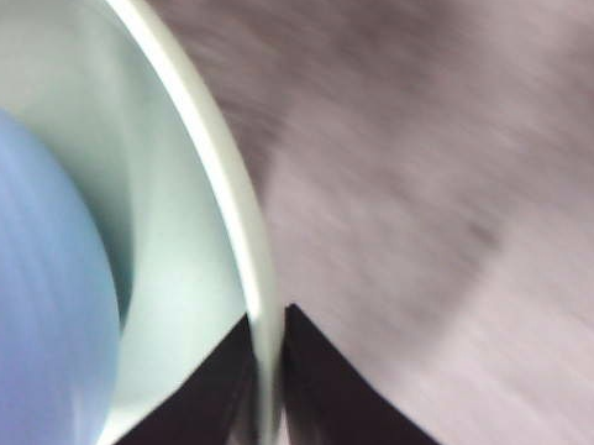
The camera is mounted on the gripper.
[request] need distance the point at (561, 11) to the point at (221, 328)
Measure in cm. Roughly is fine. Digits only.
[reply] 11
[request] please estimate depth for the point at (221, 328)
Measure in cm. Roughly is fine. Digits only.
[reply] 13
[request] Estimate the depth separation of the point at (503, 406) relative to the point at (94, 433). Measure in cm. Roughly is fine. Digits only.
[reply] 3
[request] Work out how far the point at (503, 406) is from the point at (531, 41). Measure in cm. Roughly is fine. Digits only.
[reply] 10
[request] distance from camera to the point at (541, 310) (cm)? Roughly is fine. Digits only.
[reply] 15
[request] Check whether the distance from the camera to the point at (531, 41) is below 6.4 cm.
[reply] no
